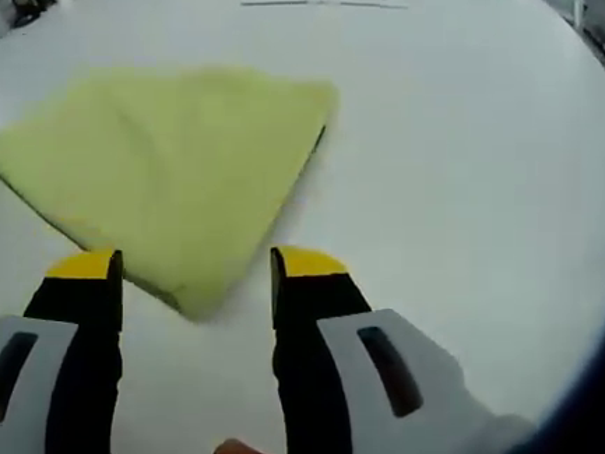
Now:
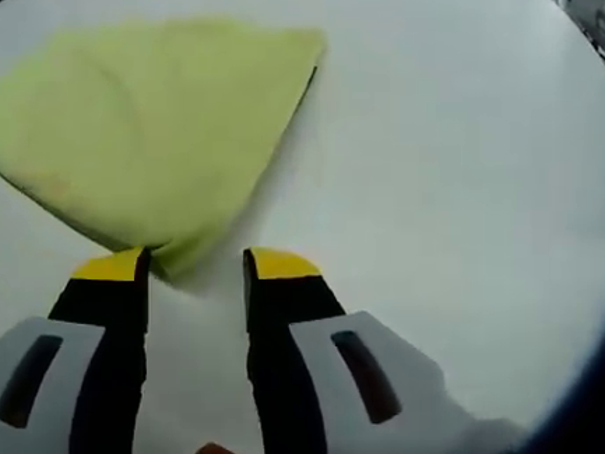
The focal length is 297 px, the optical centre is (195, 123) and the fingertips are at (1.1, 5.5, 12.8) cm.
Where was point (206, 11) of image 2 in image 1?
[225, 61]
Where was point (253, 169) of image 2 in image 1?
[265, 217]
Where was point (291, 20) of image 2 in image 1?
[306, 72]
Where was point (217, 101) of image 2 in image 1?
[232, 158]
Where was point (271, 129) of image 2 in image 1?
[282, 182]
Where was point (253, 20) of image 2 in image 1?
[270, 72]
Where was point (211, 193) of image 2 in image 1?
[225, 239]
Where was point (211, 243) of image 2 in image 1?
[228, 283]
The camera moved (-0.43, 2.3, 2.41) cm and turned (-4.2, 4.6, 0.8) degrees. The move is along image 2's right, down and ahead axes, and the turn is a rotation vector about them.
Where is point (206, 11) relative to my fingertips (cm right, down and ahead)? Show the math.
Match in image 1: (225, 61)
Lens distortion: too large to triangulate
Depth ≈ 32.2 cm
Right of the camera ≈ 1.3 cm
Down from the camera ≈ -12.8 cm
From the fingertips = (right, down, depth) − fingertips = (1.3, -12.8, 32.2) − (1.1, 5.5, 12.8) = (0.2, -18.3, 19.4) cm
Between the fingers? no
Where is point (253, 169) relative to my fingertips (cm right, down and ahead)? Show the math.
Match in image 1: (265, 217)
Lens distortion: too large to triangulate
Depth ≈ 14.7 cm
Right of the camera = (x − centre x) × depth / focal length = (253 − 195) × 14.7 / 297 = 2.9 cm
Down from the camera = (y − centre y) × depth / focal length = (169 − 123) × 14.7 / 297 = 2.3 cm
From the fingertips = (right, down, depth) − fingertips = (2.9, 2.3, 14.7) − (1.1, 5.5, 12.8) = (1.8, -3.2, 1.9) cm
Between the fingers? no
